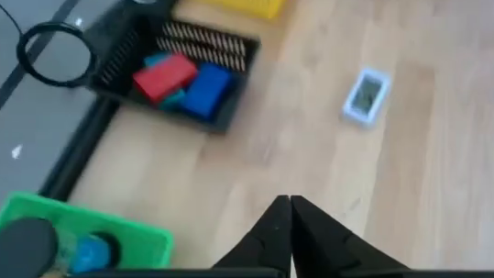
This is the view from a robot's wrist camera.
the blue block at pixel <204, 89> breadth (centimeters) ... 3.5
farther object (the blue block at pixel <204, 89> | the green tray at pixel <56, 251>) ... blue block
